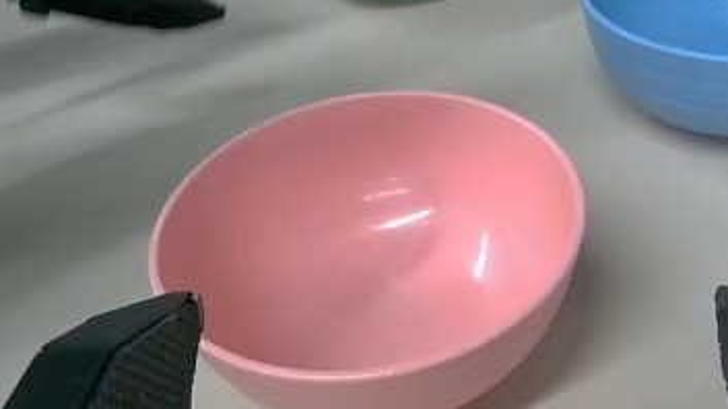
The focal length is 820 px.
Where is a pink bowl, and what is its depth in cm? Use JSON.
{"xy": [376, 246], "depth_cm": 30.1}
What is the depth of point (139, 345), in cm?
8.1
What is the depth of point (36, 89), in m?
0.451
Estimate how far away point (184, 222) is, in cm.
25.2
